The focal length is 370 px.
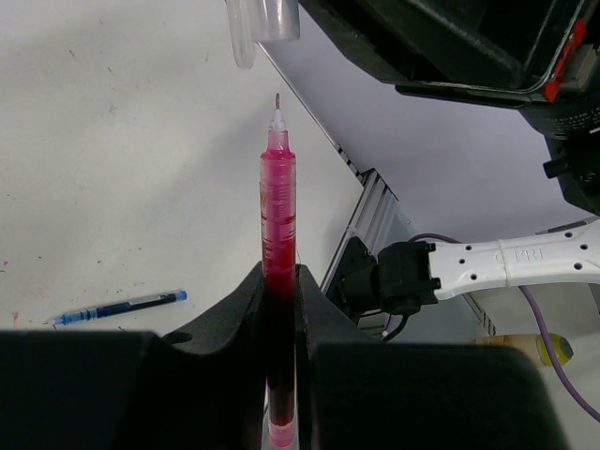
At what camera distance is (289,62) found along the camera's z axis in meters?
0.658

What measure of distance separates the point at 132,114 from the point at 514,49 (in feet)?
1.290

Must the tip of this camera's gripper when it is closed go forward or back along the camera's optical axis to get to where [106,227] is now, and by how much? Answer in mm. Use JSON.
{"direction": "forward", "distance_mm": 195}

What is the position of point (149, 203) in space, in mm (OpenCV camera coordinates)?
(-155, -25, 382)

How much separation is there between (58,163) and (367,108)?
19.80 inches

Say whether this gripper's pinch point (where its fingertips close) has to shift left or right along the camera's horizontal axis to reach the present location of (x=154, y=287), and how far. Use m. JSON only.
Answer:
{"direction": "left", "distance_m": 0.136}

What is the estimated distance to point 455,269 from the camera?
43.0 cm

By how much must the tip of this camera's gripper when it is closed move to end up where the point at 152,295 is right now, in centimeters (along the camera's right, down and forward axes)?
(-13.6, 4.8, 20.4)

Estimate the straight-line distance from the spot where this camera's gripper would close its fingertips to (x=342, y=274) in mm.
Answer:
419

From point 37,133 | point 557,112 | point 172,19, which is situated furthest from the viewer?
point 172,19

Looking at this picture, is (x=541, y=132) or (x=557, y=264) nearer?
(x=541, y=132)

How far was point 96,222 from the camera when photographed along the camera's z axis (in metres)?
0.338

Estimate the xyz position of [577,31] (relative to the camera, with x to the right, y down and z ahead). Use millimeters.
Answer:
(72, -50, 93)

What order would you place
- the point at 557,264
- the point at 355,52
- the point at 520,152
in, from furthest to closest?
1. the point at 520,152
2. the point at 557,264
3. the point at 355,52

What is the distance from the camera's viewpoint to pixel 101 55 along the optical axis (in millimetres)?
391

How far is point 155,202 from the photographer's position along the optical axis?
1.267 feet

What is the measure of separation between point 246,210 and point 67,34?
0.867 ft

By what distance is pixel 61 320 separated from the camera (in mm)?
293

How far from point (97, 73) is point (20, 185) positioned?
0.151 m

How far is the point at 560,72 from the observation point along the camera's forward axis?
0.314 feet

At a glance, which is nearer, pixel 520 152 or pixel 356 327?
pixel 356 327

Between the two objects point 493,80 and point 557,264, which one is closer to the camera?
point 493,80

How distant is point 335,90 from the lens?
2.170 feet

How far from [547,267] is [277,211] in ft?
1.313

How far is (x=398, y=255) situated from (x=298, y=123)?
28.7cm

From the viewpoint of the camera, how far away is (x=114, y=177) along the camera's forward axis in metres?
0.363

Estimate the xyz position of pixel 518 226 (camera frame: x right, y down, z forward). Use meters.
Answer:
(0.426, -0.002, 0.703)
